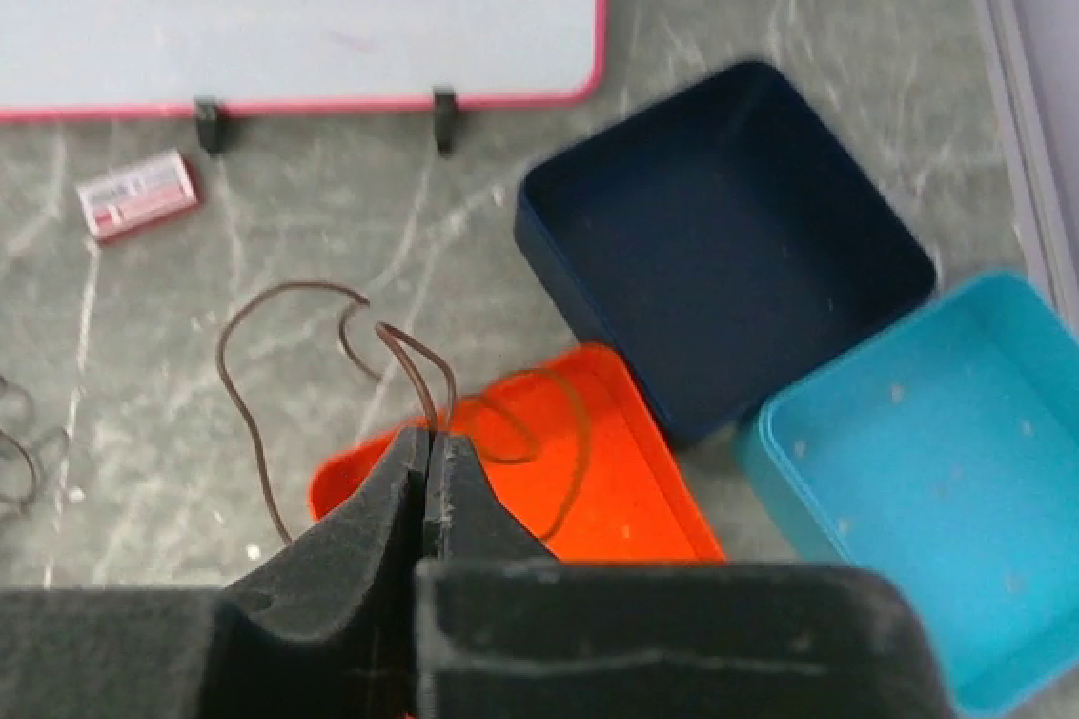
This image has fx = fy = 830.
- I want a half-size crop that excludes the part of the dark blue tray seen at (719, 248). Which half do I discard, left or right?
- right
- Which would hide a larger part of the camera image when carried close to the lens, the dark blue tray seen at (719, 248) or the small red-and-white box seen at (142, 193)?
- the dark blue tray
